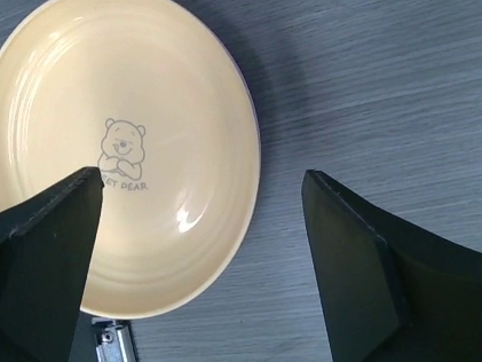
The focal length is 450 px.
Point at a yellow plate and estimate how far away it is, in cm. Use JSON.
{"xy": [110, 79], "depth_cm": 28.5}
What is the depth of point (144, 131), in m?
0.28
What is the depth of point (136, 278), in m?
0.28
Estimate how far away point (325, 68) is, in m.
0.25
